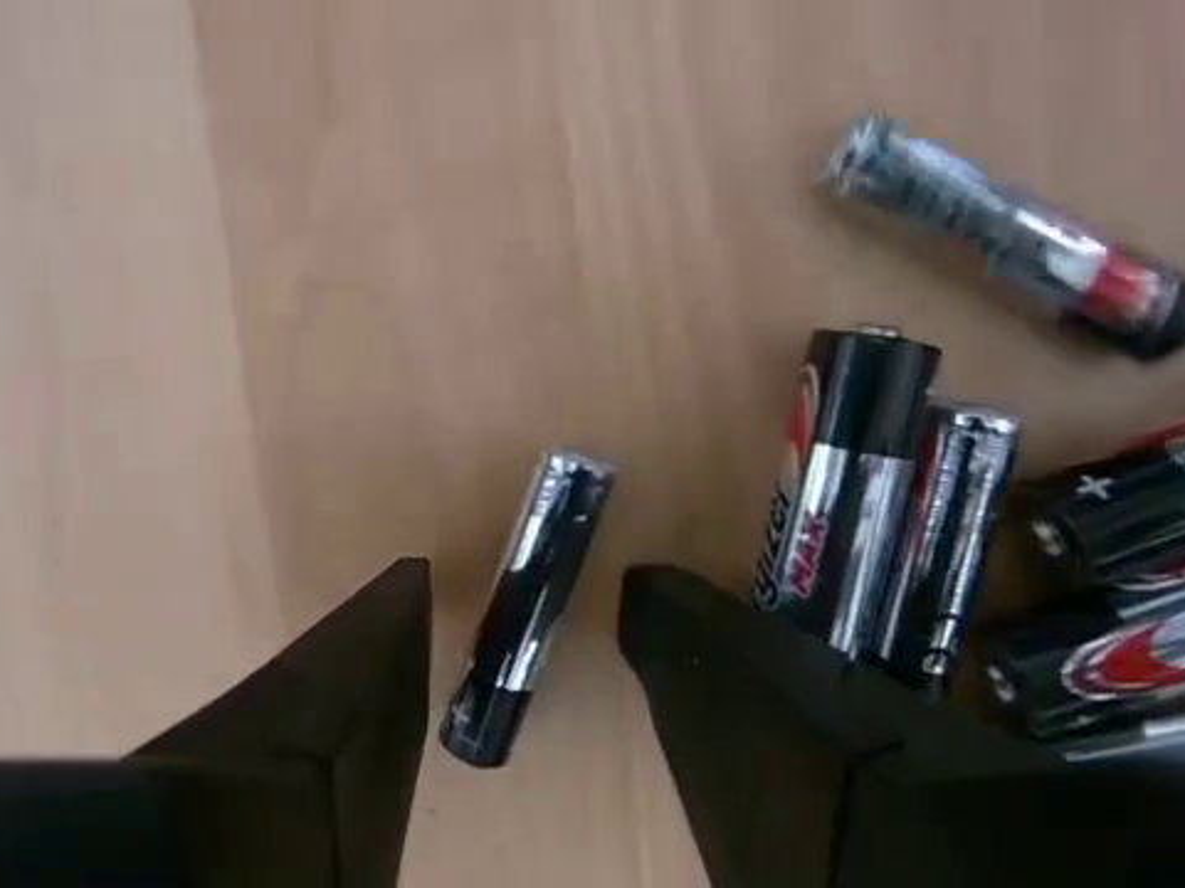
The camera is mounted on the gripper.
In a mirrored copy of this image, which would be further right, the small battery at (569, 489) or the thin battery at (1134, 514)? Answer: The small battery
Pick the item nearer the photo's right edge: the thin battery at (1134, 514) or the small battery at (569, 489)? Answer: The thin battery
